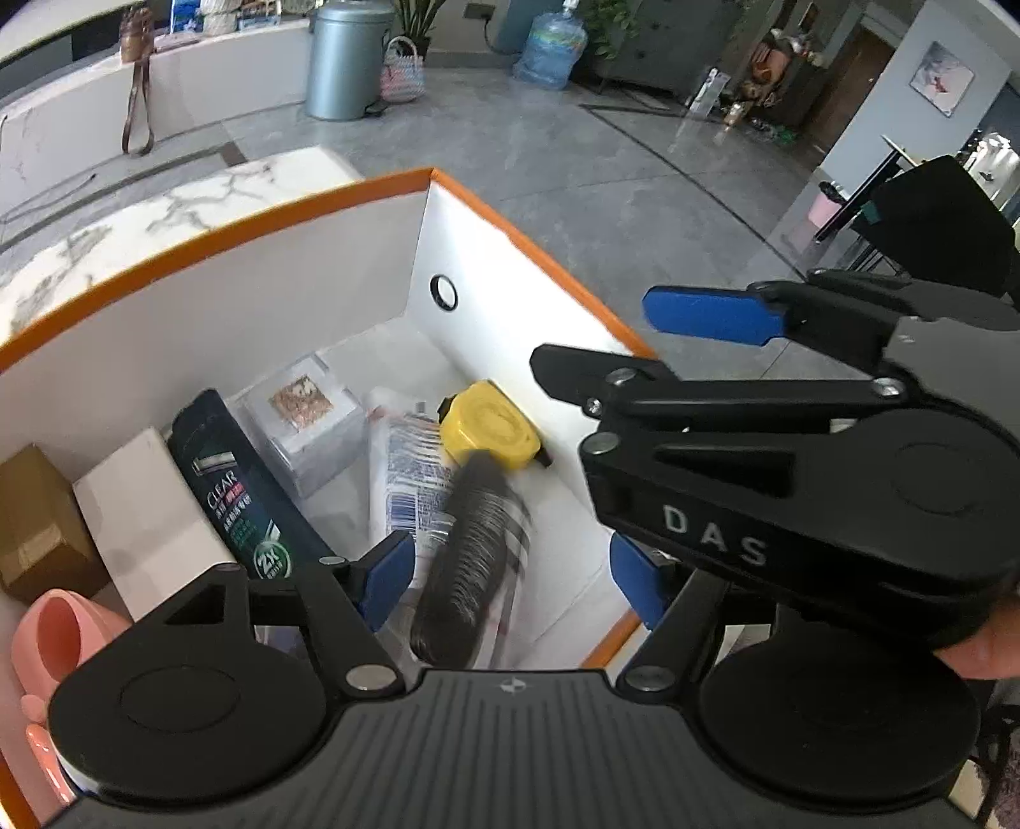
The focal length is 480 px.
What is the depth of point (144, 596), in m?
0.150
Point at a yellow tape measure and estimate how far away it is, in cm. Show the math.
Location: (491, 427)
Opposite edges: (451, 399), (516, 469)
Size in the image = √((516 - 451)² + (469 - 399)²) = 96 px
Real size ≈ 4.9 cm
Distance = focal length × real size / size in the image = 480 × 4.9 / 96 = 24.5 cm
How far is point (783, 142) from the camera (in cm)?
323.6
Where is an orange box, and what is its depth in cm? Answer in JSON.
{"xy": [211, 238], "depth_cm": 15.6}
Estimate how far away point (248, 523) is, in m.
0.181
